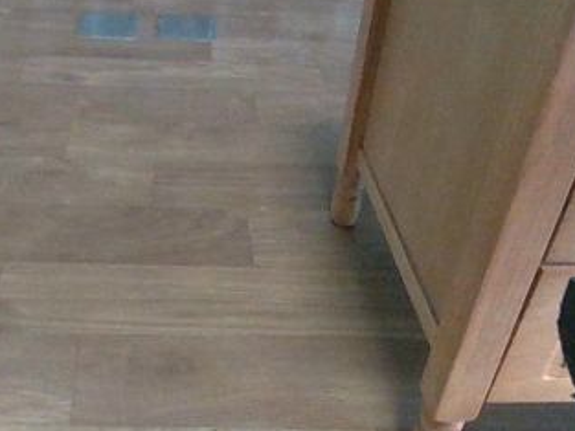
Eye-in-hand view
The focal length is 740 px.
Q1. From where this photo was taken, how far away is point x=107, y=167 in mm?
A1. roughly 1093 millimetres

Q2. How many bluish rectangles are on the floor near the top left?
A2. There are two of them.

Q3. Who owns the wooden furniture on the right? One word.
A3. Unknown

Q4. For this photo, is point x=30, y=0 or the bare wood floor at pixel x=59, y=209 closer to the camera?
A4. the bare wood floor at pixel x=59, y=209

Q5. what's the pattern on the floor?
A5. wood grain planks

